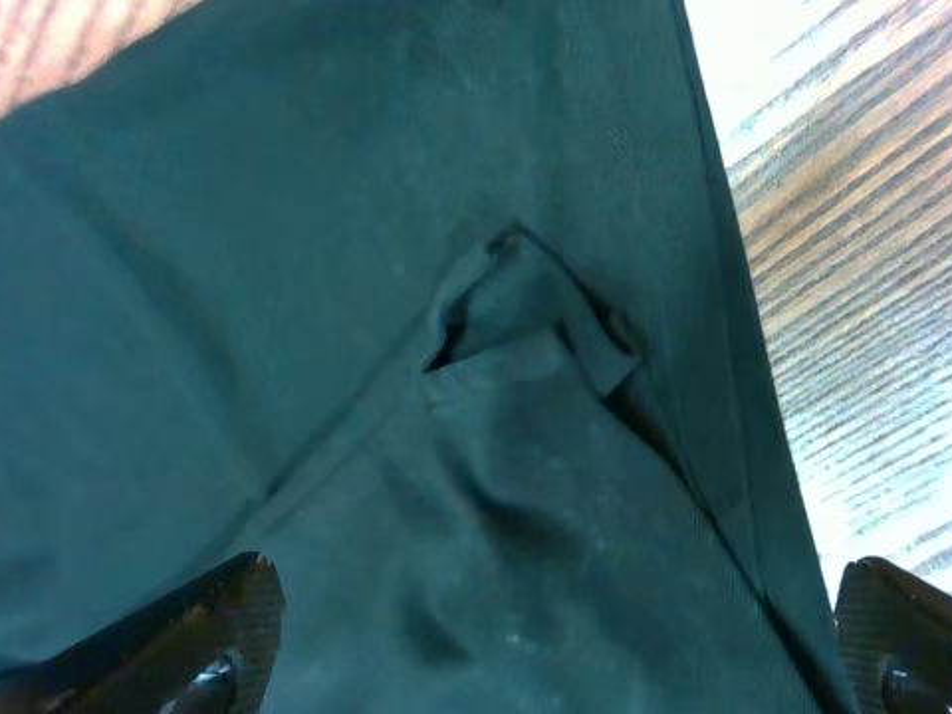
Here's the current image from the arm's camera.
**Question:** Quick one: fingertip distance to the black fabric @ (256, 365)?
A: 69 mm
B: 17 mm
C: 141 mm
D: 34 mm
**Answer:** C

